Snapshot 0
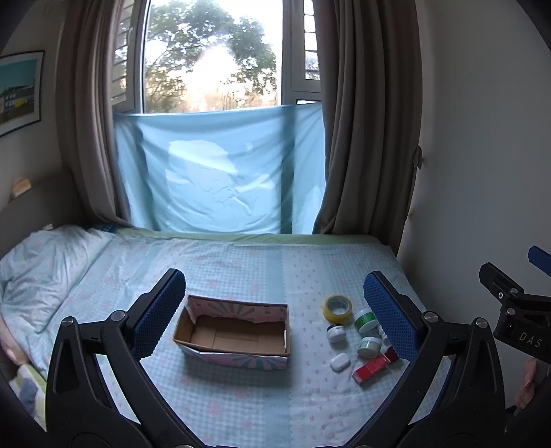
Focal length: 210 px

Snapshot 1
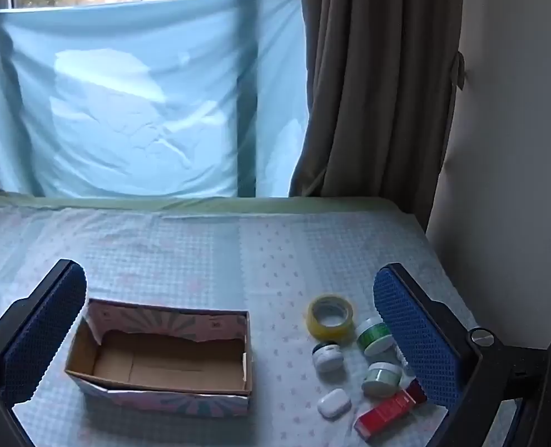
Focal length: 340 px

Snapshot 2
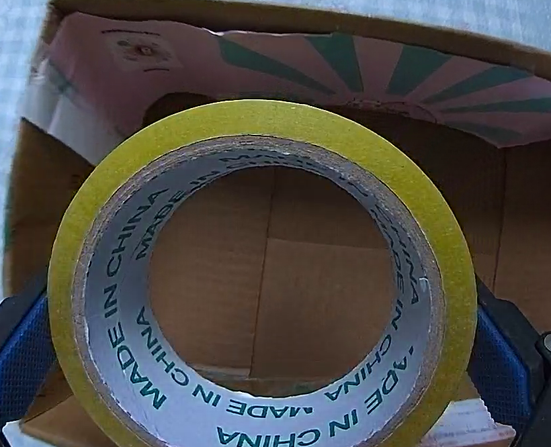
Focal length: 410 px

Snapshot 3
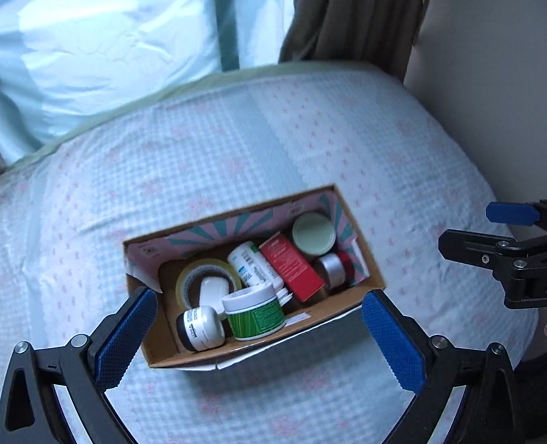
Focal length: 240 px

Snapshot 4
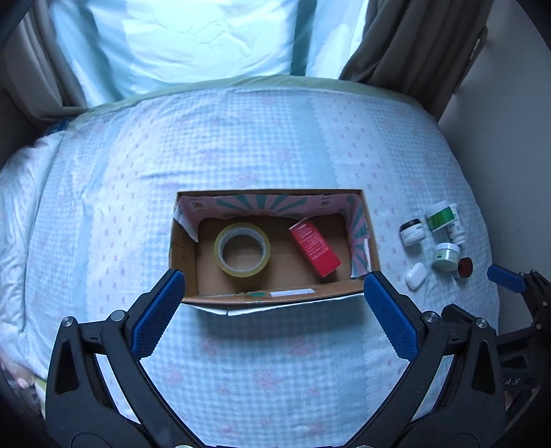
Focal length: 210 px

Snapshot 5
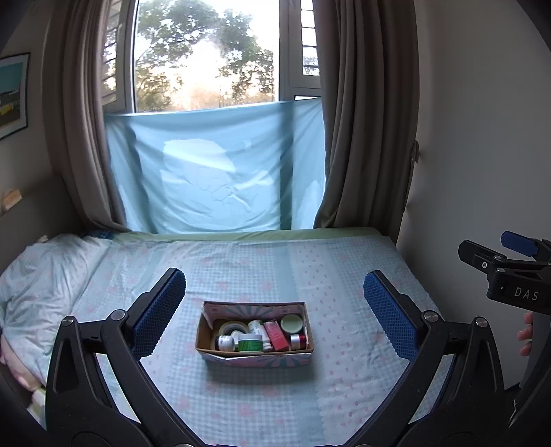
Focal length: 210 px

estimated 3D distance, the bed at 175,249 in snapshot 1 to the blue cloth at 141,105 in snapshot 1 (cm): 58
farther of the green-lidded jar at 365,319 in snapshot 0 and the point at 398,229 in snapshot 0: point at 398,229 in snapshot 0
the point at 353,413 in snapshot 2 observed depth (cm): 10
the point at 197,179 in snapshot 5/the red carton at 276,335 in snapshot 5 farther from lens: point at 197,179 in snapshot 5
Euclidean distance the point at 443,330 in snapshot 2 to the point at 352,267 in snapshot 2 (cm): 14
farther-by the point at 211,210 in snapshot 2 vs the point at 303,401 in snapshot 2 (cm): 10
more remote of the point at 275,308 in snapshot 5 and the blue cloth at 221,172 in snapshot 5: blue cloth at 221,172 in snapshot 5
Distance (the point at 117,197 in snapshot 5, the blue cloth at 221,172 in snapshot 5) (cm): 70
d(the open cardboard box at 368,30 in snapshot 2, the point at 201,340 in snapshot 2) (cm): 18
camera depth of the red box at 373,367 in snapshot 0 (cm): 42
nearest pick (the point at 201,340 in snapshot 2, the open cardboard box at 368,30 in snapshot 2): open cardboard box at 368,30 in snapshot 2
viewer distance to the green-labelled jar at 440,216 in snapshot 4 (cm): 38
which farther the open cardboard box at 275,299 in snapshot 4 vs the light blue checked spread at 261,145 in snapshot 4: light blue checked spread
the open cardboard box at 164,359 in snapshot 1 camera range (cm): 62
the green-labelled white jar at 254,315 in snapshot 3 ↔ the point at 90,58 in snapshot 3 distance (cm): 96
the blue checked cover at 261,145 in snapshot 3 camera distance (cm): 49
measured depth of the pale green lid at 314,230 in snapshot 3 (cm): 37
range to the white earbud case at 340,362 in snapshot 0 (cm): 47
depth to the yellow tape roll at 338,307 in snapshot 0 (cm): 67
